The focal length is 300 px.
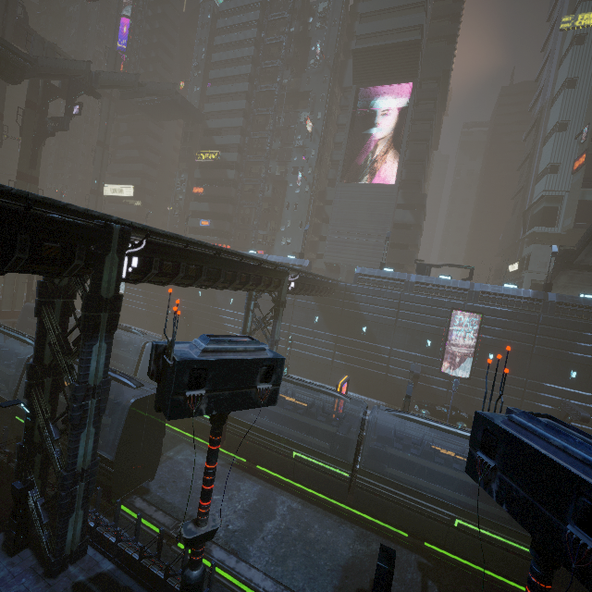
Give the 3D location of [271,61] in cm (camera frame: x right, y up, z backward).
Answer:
(-418, 4001, -5050)

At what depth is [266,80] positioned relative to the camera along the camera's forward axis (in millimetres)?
52906

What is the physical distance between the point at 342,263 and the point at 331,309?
43.2 feet

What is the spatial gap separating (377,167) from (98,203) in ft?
185

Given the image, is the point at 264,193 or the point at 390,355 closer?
the point at 390,355

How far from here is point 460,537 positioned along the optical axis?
44.8 feet

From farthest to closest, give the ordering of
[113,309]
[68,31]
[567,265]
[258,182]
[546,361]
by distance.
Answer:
[68,31] → [258,182] → [567,265] → [546,361] → [113,309]

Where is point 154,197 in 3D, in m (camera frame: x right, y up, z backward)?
(-32.23, 22.36, -67.19)

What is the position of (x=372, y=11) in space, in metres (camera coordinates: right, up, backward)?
(10.67, 39.76, -41.38)

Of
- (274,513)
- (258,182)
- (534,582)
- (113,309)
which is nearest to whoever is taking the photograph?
(534,582)

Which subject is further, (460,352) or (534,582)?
(460,352)

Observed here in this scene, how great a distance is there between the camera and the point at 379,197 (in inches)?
1704

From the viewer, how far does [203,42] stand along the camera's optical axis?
56844 mm

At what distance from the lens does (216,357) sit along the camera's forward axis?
20.8ft

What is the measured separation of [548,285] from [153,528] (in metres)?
36.4

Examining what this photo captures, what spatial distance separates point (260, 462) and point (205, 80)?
67206 mm

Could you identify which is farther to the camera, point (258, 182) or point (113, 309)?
point (258, 182)

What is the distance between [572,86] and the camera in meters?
41.9

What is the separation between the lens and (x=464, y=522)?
44.5ft

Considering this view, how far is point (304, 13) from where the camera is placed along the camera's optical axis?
52.2 meters

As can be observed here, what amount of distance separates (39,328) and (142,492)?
10.5 meters

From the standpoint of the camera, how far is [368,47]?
41344 millimetres

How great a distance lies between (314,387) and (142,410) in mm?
9079
